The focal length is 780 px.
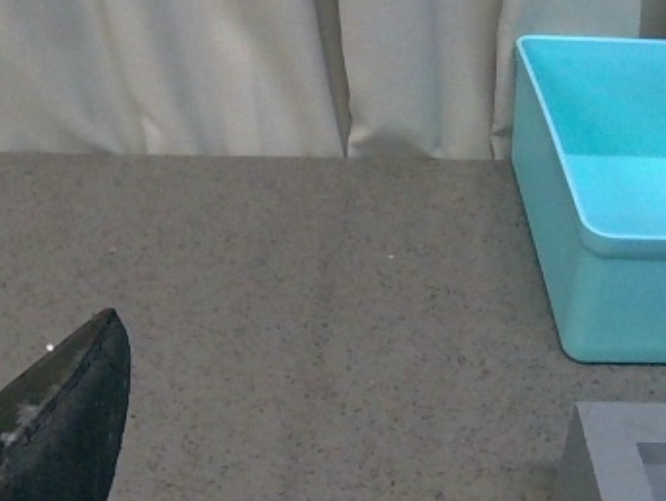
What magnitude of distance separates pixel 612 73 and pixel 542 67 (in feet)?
0.18

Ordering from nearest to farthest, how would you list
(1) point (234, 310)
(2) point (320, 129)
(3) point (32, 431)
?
(3) point (32, 431), (1) point (234, 310), (2) point (320, 129)

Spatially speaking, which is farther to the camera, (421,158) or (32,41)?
(421,158)

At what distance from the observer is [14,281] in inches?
20.38

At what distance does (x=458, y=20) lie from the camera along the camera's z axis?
1.870 feet

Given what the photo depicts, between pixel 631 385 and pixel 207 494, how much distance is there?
0.24 m

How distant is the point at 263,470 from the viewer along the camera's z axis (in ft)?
1.33

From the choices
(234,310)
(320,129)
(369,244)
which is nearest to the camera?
(234,310)

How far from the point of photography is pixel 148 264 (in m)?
0.53

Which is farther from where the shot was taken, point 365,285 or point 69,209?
point 69,209

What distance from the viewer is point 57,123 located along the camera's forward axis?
24.30 inches

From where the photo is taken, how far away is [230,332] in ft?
1.57

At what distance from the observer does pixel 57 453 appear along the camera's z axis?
0.08m

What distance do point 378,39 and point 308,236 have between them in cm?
15.0

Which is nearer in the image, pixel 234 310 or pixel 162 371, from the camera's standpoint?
pixel 162 371

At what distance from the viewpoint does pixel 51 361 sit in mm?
88

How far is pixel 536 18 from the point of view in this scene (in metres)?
0.56

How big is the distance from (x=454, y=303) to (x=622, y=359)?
10.6cm

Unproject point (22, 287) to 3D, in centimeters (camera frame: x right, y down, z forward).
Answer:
(-19.9, 2.3, 51.2)

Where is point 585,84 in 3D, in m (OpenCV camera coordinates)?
(0.196, -0.129, 0.588)

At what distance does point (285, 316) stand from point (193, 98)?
8.53 inches

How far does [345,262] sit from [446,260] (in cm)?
6.9

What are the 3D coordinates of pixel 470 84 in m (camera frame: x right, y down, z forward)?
(0.109, -0.131, 0.604)
